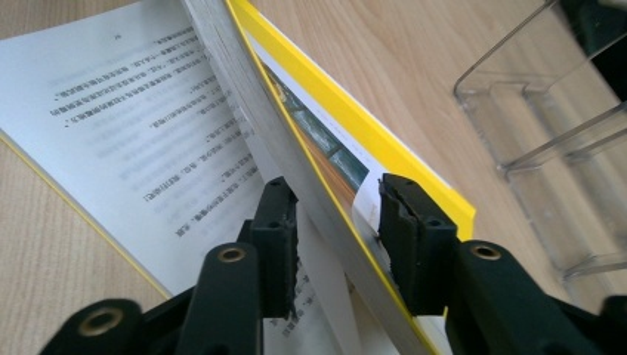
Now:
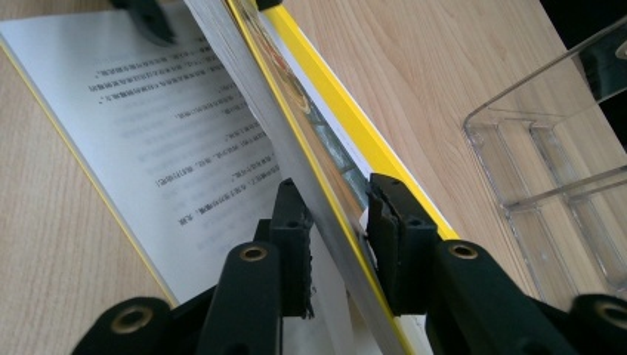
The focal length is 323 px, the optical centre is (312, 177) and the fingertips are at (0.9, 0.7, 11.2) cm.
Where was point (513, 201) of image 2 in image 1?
[511, 161]
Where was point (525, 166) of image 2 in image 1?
[521, 128]
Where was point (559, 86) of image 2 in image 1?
[545, 42]
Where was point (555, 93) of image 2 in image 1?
[543, 51]
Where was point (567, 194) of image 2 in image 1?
[567, 154]
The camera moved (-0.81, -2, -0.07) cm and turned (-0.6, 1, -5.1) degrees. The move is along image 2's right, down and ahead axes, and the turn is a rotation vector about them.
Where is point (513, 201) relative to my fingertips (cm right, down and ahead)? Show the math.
In image 1: (511, 161)
Lens distortion: small
Corrected for the turn = (511, 161) rotated by (0.6, -1, 5.1) degrees = (504, 175)
Disparity in y = 175 - 201 = -26 px
Pixels from centre = 175 - 177 = -2 px
Depth = (focal length · move down - pixels from centre · move ahead) / disparity = (323 · (-2) - (-2) · (-0.07)) / (-26) = (-646 - 0.14) / (-26) = -646.14 / (-26) = 24.9 cm
Right of the camera ≈ 15.7 cm
Down from the camera ≈ 1.9 cm
From the fingertips = (right, down, depth) - fingertips = (15.7, 1.9, 24.9) - (0.9, 0.7, 11.2) = (14.8, 1.2, 13.7) cm
Between the fingers? no
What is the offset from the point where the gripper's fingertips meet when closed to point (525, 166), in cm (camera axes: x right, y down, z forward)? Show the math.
In image 1: (521, 128)
Lens distortion: small
Corrected for the turn = (521, 128) rotated by (0.6, -1, 5.1) degrees = (517, 143)
Disparity in y = 143 - 166 = -23 px
Pixels from centre = 143 - 177 = -34 px
Depth = (focal length · move down - pixels from centre · move ahead) / disparity = (323 · (-2) - (-34) · (-0.07)) / (-23) = (-646 - 2.38) / (-23) = -648.38 / (-23) = 28.2 cm
Right of the camera ≈ 18.8 cm
Down from the camera ≈ -1.0 cm
From the fingertips = (right, down, depth) - fingertips = (18.8, -1.0, 28.2) - (0.9, 0.7, 11.2) = (17.9, -1.7, 17.0) cm
Between the fingers? no
